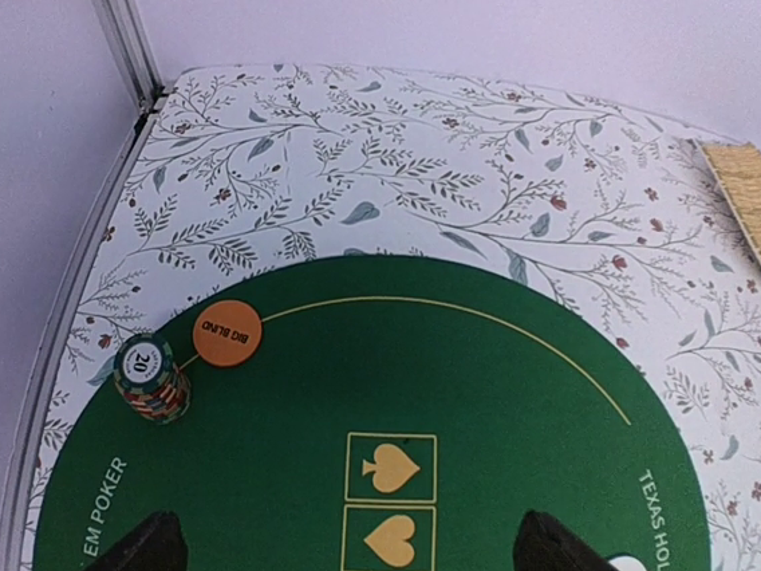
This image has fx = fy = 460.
In the gripper frame, the vertical correction needed to align with the floral cloth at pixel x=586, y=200 is 1.8 cm up.
Lining my fingers up with the orange token takes a sideways move of 8.3 cm to the left.
The lateral offset of the floral cloth from the gripper fingertips is 21.2 cm to the right.
The along-axis distance from the fingertips to the orange token works out to 20.7 cm.
In the gripper's forward direction, the gap from the tips to the floral cloth measures 30.9 cm.
